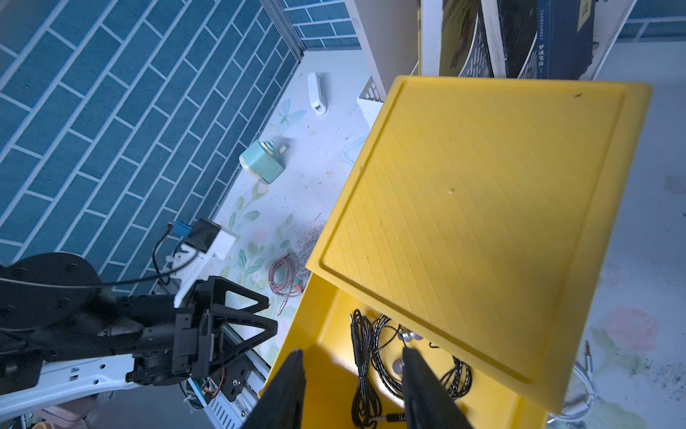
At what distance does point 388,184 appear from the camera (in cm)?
21.3

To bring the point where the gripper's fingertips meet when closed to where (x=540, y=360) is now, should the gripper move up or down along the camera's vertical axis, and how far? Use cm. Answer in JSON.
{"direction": "down", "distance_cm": 2.2}

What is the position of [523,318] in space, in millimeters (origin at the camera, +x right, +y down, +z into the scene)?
(108, 54, 146)

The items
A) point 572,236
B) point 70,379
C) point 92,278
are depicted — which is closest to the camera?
point 572,236

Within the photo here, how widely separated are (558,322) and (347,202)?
0.536 feet

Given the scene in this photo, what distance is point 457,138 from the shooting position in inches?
7.90

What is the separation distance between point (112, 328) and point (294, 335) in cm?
22.3

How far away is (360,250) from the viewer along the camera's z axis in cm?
20.4

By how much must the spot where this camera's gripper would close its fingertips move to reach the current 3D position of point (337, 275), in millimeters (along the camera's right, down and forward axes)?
(-8, -9, 105)

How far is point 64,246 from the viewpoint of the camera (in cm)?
49.2

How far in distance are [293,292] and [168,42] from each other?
22.52 inches

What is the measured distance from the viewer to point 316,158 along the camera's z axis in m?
0.571

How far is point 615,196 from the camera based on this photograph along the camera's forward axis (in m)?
0.146

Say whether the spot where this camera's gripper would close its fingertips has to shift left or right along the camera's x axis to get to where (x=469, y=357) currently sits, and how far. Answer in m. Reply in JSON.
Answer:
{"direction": "right", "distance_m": 0.076}

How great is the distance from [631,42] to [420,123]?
1.490 feet

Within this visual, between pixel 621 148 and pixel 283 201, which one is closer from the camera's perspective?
pixel 621 148

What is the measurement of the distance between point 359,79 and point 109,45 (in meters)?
0.507

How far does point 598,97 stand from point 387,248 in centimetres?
17.6

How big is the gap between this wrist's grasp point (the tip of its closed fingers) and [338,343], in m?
0.170

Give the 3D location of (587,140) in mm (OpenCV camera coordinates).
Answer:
(163, -52, 162)

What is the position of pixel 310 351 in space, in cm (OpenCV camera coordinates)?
(-3.7, 12.5, 25.0)

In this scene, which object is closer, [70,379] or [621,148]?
[621,148]

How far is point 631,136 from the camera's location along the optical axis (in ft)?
0.500

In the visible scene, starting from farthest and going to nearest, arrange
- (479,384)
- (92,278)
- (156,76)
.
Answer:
(156,76), (92,278), (479,384)

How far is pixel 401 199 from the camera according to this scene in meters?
0.204

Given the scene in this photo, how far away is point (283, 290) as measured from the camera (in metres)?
0.489

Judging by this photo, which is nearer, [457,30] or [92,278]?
[92,278]
